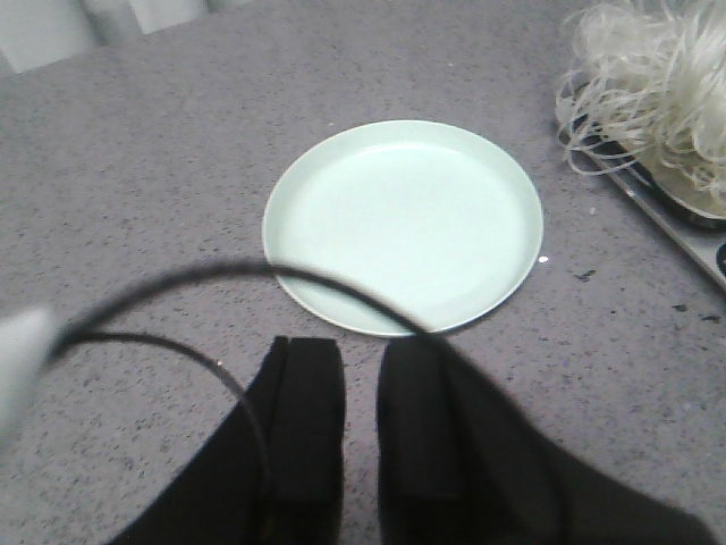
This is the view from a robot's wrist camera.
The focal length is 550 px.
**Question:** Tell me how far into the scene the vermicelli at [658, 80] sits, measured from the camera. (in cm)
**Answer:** ~33.5 cm.

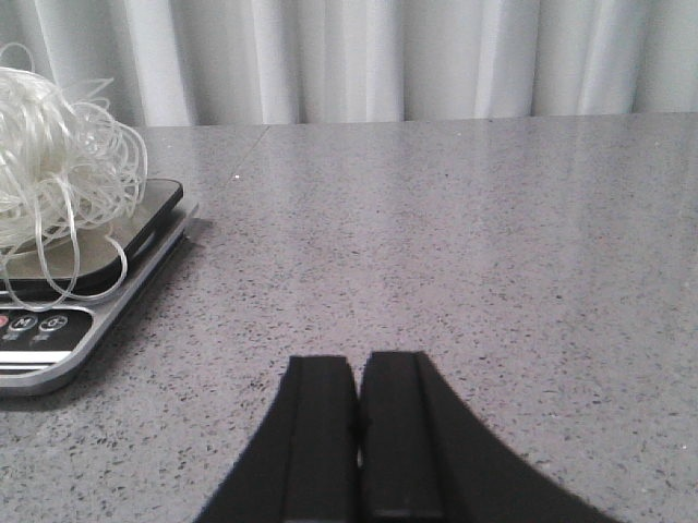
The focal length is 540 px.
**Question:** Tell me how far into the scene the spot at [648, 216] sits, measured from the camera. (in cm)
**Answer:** ~38.7 cm.

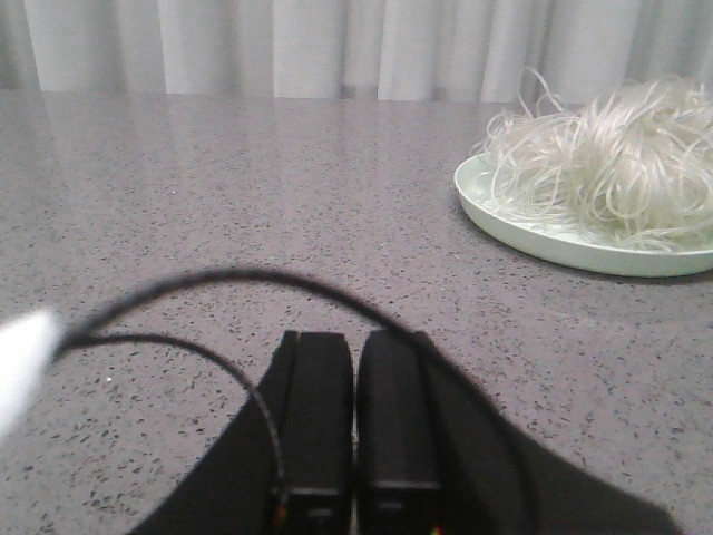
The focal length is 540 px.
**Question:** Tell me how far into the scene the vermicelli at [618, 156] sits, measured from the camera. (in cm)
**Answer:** ~32.0 cm.

